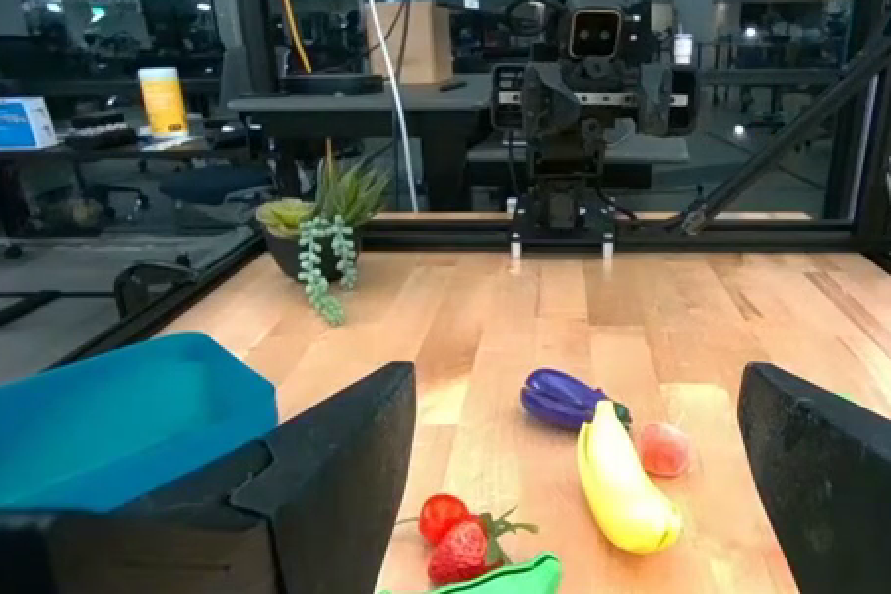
(1) If you removed whichever of the banana at 633,512 or the blue tupperware at 81,435 is further left in the image, which would remain?
Solution: The banana.
(2) Looking from the camera, where would a wedge on the small strawberry at 468,553 stop it from drifting sideways into the banana at 633,512, right or left?
Solution: Right.
(3) To avoid crossing, the arm entering from the image's left edge should take which object, the eggplant at 560,401 or the blue tupperware at 81,435?
Solution: The blue tupperware.
